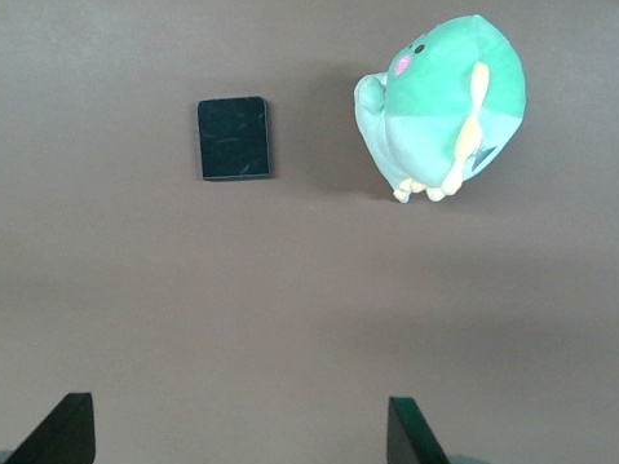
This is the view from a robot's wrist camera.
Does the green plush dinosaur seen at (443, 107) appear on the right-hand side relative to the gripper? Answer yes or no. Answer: yes
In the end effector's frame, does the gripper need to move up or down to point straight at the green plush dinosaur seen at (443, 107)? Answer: up
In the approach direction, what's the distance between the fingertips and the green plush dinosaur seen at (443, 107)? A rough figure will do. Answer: 20 cm
